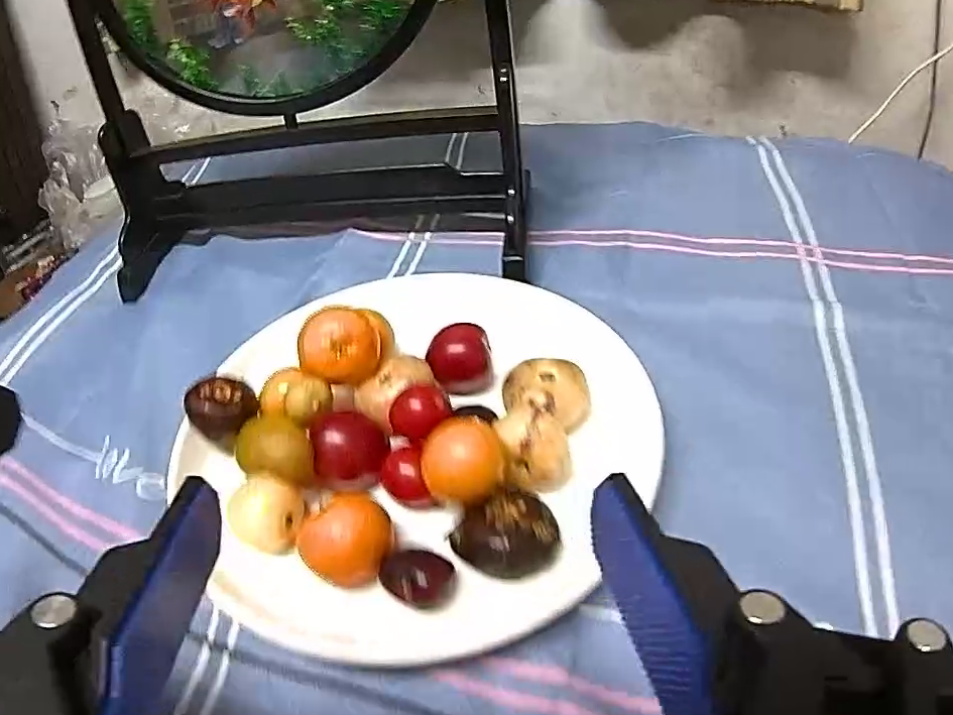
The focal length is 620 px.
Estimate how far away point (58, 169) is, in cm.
127.8
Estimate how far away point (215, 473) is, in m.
0.326
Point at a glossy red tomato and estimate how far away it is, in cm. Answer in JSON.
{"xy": [403, 468], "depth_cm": 29.1}
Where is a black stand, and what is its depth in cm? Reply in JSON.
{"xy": [162, 209], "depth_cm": 54.3}
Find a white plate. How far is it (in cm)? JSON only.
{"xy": [358, 627], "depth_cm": 24.9}
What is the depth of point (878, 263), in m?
0.352
